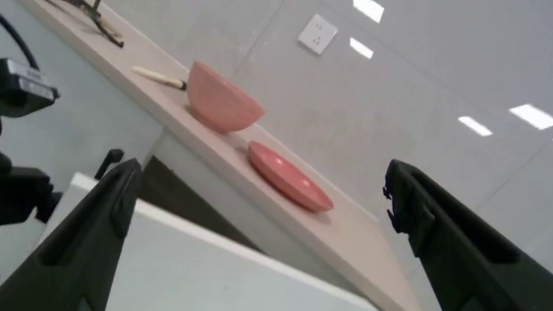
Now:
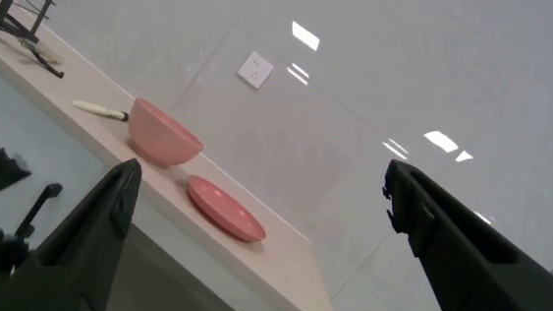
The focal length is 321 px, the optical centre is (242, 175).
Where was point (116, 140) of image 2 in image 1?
[176, 105]
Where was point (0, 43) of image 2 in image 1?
[64, 14]
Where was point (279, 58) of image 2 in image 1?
[344, 21]
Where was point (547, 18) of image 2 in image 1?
out of view
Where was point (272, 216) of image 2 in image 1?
[334, 191]
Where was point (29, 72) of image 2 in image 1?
[91, 39]
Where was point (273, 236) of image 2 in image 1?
[339, 209]
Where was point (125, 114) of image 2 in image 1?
[183, 83]
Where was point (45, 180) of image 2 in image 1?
[108, 146]
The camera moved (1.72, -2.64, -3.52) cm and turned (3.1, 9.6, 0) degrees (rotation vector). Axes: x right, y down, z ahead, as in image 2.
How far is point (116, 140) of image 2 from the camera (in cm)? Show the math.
Match in image 1: (176, 105)
Lens distortion: small
Without the rotation = (176, 105) rotated by (-3.1, -9.6, 0) degrees = (118, 120)
Shift in y = 120 - 140 = -20 px
Pixels from centre = 120 - 175 = -55 px
Depth = (focal length * move down - pixels from centre * move ahead) / shift = (321 * (-2.64) - (-55) * (-3.52)) / (-20) = (-847.44 - 193.6) / (-20) = -1041.04 / (-20) = 52.1 cm
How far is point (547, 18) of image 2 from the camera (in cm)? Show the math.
Match in image 1: out of view, so can't triangulate
Depth ~ 84.6 cm
